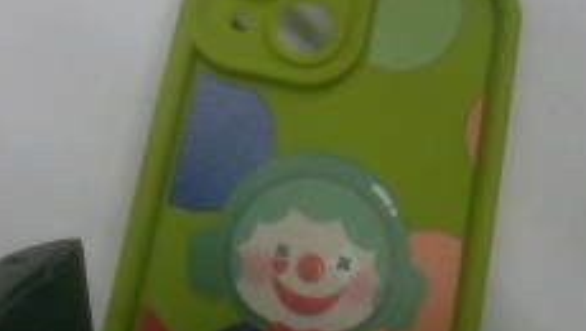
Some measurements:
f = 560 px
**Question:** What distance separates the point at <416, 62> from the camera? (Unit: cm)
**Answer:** About 12.7 centimeters.

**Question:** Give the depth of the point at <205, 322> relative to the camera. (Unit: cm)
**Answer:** Roughly 11.2 centimeters from the viewpoint.

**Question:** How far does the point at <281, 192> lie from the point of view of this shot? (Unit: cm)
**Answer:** It's 11.9 centimeters away.

